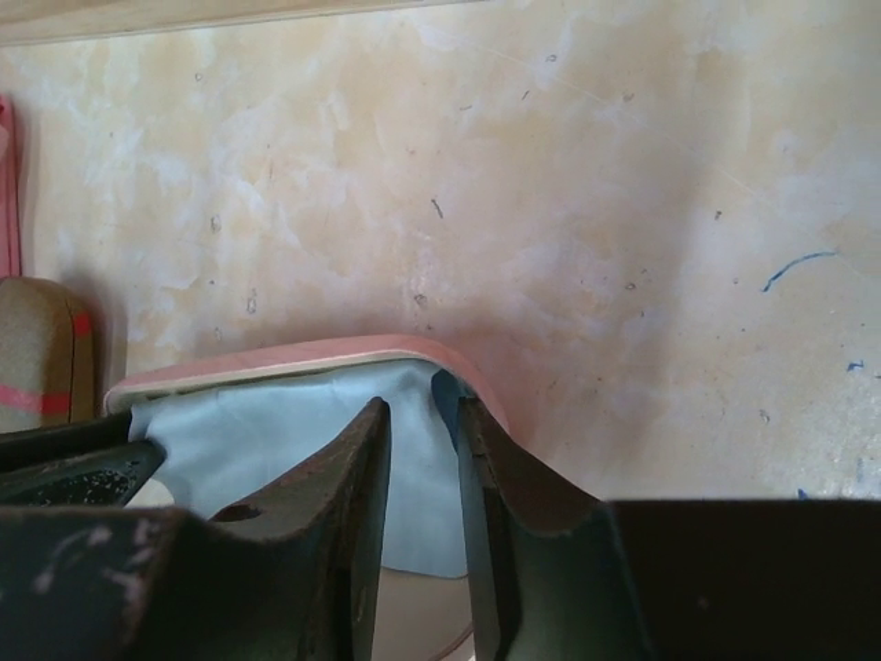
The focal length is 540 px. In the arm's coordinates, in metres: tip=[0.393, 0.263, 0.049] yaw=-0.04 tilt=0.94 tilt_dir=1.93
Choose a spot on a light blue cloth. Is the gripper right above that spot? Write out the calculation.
Light blue cloth: at (230, 437)
Spot straight below the gripper: (437, 404)
Error right in the picture ≈ -0.086 m
Error up in the picture ≈ -0.019 m
Picture right, in the arm's axes = (cos(yaw), sin(yaw)) = (cos(-0.04), sin(-0.04)) = (0.999, -0.040)
Picture up, in the arm's axes = (-sin(yaw), cos(yaw)) = (0.040, 0.999)
Move = error right · picture right + error up · picture up = -0.086 · (0.999, -0.040) + (-0.019) · (0.040, 0.999) = (-0.087, -0.016) m
New position = tip + move = (0.393, 0.263) + (-0.087, -0.016) = (0.306, 0.247) m
Length of the move = √((-0.087)² + (-0.016)²) = 0.088 m
Lined up (within 0.02 m)? 0.088 ≥ 0.02, so no
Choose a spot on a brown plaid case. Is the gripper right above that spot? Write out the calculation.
Brown plaid case: at (47, 354)
Spot straight below the gripper: (437, 404)
Error right in the picture ≈ -0.198 m
Error up in the picture ≈ 0.007 m
Picture right, in the arm's axes = (cos(yaw), sin(yaw)) = (cos(-0.04), sin(-0.04)) = (0.999, -0.040)
Picture up, in the arm's axes = (-sin(yaw), cos(yaw)) = (0.040, 0.999)
Move = error right · picture right + error up · picture up = -0.198 · (0.999, -0.040) + 0.007 · (0.040, 0.999) = (-0.198, 0.015) m
New position = tip + move = (0.393, 0.263) + (-0.198, 0.015) = (0.195, 0.278) m
Length of the move = √((-0.198)² + 0.015²) = 0.199 m
Lined up (within 0.02 m)? 0.199 ≥ 0.02, so no
